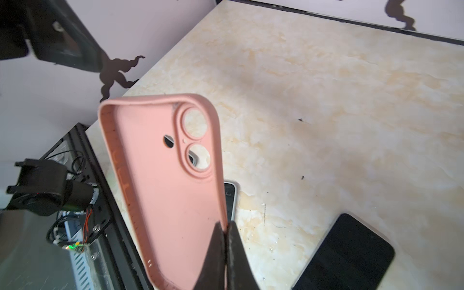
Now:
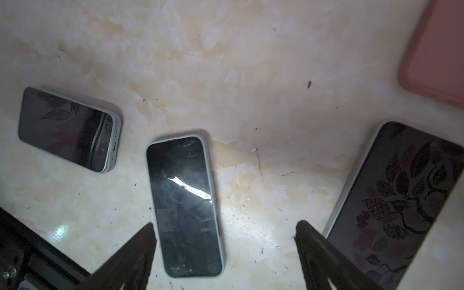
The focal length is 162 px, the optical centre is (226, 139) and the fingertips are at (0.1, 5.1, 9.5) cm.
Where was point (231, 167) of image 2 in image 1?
[247, 210]
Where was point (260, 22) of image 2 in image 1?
[282, 139]
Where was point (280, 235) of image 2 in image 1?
[267, 270]
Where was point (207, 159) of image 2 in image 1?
[235, 200]
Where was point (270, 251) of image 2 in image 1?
[258, 280]
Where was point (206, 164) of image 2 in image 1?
[234, 203]
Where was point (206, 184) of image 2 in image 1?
[230, 215]
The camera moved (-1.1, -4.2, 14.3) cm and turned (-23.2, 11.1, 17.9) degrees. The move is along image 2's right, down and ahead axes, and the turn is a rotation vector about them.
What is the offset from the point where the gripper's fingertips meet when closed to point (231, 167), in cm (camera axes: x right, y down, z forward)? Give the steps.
Same point in image 1: (247, 210)
Lens distortion: small, but non-square pixels can throw off triangulation
Depth by eye ~ 18.4 cm
Right of the camera ~ 0.6 cm
Down from the camera ~ 2.9 cm
Offset = (right, down, depth) - fingertips = (0.6, 2.9, 18.4) - (0.1, 5.1, 9.5) = (0.5, -2.2, 8.9) cm
Is that point where the fingertips would close? no
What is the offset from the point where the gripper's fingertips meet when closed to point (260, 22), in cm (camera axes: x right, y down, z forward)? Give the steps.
Same point in image 1: (282, 139)
Lens distortion: small, but non-square pixels can throw off triangulation
Depth by eye ~ 17.4 cm
Right of the camera ~ 3.7 cm
Down from the camera ~ -11.8 cm
Offset = (right, down, depth) - fingertips = (3.7, -11.8, 17.4) - (0.1, 5.1, 9.5) = (3.6, -16.9, 7.9) cm
Is that point where the fingertips would close? no
